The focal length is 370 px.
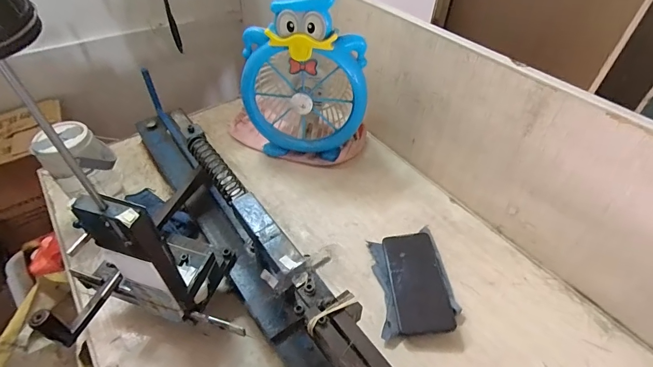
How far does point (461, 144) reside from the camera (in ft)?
2.09

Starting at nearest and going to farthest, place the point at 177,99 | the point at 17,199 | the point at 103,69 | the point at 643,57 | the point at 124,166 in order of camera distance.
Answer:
the point at 124,166 → the point at 17,199 → the point at 103,69 → the point at 177,99 → the point at 643,57

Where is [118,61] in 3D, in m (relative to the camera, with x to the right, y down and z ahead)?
(-0.623, -0.366, 1.098)

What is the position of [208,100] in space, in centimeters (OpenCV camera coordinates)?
(-41.7, -29.2, 129.5)

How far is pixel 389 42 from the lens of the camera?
0.67 m

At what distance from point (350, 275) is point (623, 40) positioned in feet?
3.60

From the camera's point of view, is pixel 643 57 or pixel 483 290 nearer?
pixel 483 290

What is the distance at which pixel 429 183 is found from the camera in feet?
2.35

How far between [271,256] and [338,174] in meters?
0.34

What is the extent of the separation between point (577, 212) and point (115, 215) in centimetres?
56.7

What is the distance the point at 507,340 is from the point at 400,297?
0.16 meters

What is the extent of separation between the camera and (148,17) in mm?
974

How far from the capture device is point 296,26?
22.83 inches

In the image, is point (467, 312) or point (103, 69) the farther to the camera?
point (103, 69)

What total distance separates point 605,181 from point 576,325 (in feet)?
0.71

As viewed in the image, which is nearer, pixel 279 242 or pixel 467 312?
pixel 279 242

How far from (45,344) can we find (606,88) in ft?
8.51

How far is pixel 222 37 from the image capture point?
46.36 inches

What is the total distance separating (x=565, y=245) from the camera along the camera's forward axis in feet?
1.79

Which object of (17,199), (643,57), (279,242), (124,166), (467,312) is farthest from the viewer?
(643,57)

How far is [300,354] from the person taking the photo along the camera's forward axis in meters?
0.45

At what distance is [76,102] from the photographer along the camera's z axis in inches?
41.86

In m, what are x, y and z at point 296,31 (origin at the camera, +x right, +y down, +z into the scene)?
(-0.047, -0.242, 0.582)
